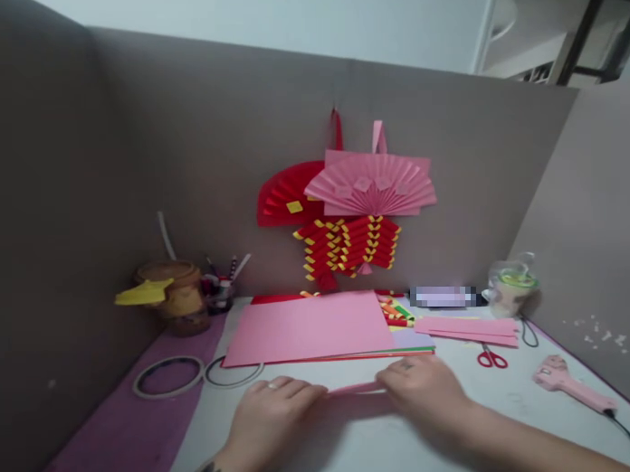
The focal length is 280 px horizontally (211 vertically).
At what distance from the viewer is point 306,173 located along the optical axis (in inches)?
21.50

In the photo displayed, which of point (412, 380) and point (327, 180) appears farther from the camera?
point (327, 180)

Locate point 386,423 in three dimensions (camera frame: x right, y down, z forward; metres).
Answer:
(0.090, 0.333, 0.322)

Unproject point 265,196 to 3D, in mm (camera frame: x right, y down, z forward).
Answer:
(-79, -87, 549)

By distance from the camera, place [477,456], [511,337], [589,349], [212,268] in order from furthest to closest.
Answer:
[212,268], [511,337], [589,349], [477,456]

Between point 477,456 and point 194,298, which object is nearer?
point 477,456

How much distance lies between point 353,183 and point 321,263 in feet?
0.748

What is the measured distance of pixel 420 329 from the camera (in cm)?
52.8

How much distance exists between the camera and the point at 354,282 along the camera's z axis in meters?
0.728

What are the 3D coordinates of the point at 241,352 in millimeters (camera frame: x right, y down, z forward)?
(-125, 271, 498)

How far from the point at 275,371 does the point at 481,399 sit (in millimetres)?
336

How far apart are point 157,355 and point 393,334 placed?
0.412 metres

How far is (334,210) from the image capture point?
1.873ft

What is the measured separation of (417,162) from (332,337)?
0.476 m

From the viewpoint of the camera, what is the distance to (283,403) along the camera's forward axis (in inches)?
11.13

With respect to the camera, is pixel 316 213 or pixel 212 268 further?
pixel 212 268

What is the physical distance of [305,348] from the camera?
0.495 metres

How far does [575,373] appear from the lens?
1.211 feet

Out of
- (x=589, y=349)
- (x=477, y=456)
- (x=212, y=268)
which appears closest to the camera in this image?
(x=477, y=456)

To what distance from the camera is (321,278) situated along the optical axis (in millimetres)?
650

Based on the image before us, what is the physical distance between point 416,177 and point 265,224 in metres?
0.316

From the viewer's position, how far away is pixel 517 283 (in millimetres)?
530

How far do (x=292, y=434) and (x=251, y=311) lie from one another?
37.4 cm
